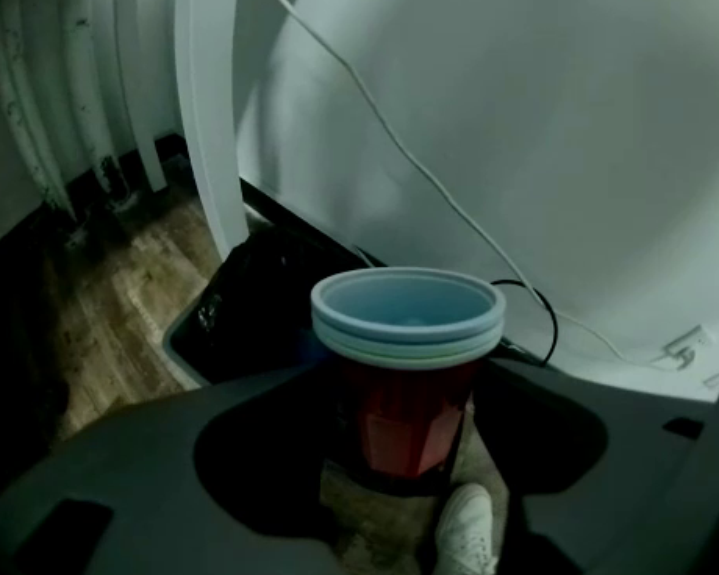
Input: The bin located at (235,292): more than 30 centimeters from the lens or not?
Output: nope
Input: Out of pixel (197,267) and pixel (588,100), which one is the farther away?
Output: pixel (197,267)
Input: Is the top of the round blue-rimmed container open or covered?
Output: Open
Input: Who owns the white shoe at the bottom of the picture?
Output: Can't tell from the photo.
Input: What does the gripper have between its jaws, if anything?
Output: It seems to have a stack of round plastic tubs or cups between its jaws.
